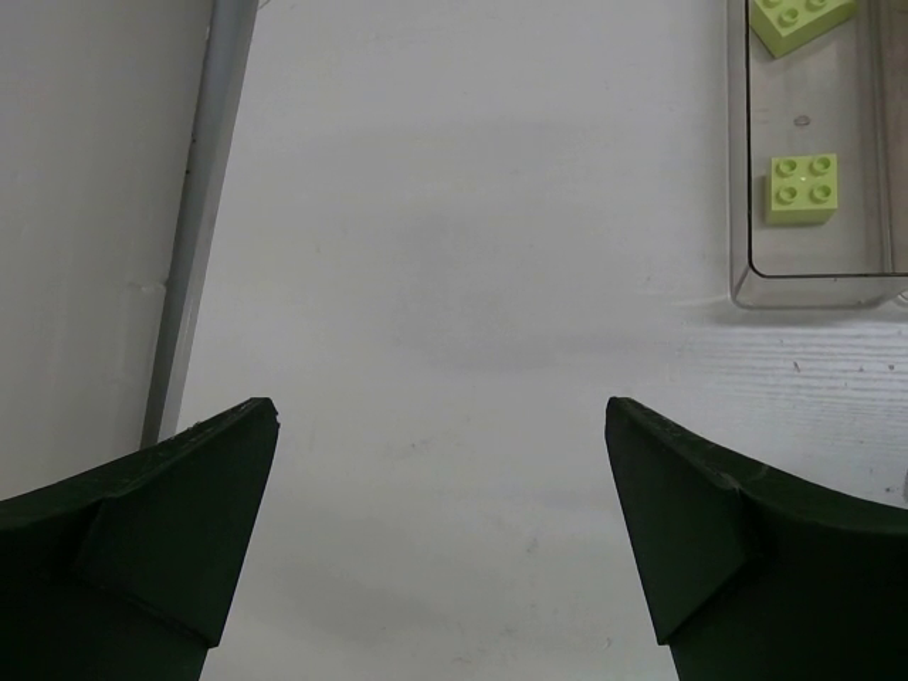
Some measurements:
Question: Say whether the arm needs to shift left or right to align with the yellow-green lego at <802, 183>.
Answer: Right

Question: Tell me whether the jaws would still fall short of the yellow-green lego at <802, 183> once pushed 7.8 cm along their axis. True or false?
Answer: True

